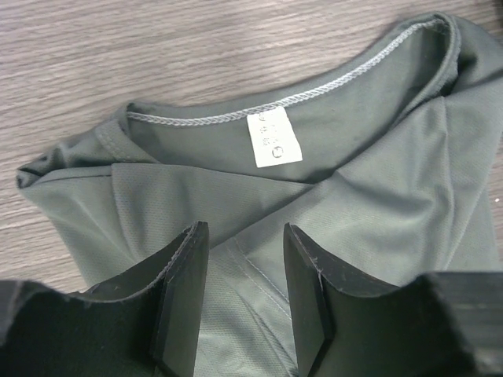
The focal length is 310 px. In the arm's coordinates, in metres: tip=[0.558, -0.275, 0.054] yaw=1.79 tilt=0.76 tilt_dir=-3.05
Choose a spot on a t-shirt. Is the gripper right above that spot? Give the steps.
T-shirt: at (388, 144)
Where the gripper would land: (239, 216)
Error right in the picture ≈ 0.085 m
Error up in the picture ≈ 0.041 m
Picture right, in the arm's axes = (cos(yaw), sin(yaw)) = (cos(1.79), sin(1.79)) = (-0.217, 0.976)
Picture up, in the arm's axes = (-sin(yaw), cos(yaw)) = (-0.976, -0.217)
Move = error right × picture right + error up × picture up = 0.085 × (-0.217, 0.976) + 0.041 × (-0.976, -0.217) = (-0.058, 0.074) m
Target = tip + move = (0.558, -0.275) + (-0.058, 0.074) = (0.500, -0.201) m
Distance to move = √((-0.058)² + 0.074²) = 0.094 m
Lined up (within 0.02 m)? 0.094 ≥ 0.02, so no
